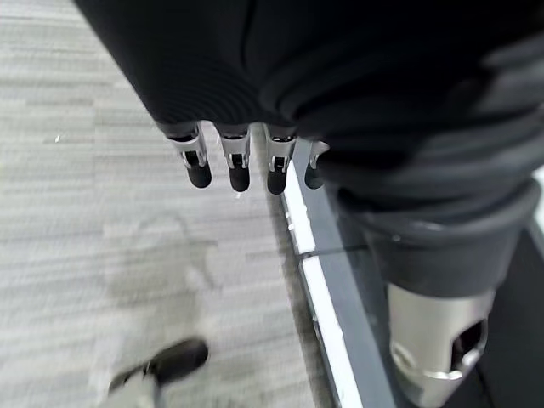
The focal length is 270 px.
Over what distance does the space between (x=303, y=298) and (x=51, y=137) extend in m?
0.774

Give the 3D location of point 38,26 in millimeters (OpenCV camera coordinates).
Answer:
(-728, -588, 789)

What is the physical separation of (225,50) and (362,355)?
59.7 cm

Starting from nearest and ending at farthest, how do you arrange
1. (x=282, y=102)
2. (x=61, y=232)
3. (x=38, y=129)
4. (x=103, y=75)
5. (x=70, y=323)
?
(x=282, y=102), (x=70, y=323), (x=61, y=232), (x=38, y=129), (x=103, y=75)

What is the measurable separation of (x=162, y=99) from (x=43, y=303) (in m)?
0.690

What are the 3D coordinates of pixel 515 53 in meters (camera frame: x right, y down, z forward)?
(0.036, -0.025, 0.040)

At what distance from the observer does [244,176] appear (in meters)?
0.174

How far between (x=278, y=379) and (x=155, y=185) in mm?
573

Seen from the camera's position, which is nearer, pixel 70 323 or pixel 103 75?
pixel 70 323

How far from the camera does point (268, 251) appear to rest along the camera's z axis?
2.372 ft

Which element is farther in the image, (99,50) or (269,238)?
(99,50)

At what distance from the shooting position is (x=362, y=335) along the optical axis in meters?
0.547

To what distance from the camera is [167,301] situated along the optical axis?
61.6cm

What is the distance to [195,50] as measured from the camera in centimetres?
5.7

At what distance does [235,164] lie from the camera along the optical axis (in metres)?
0.158

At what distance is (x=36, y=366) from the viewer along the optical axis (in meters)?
0.512

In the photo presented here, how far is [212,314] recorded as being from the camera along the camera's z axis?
0.631 metres
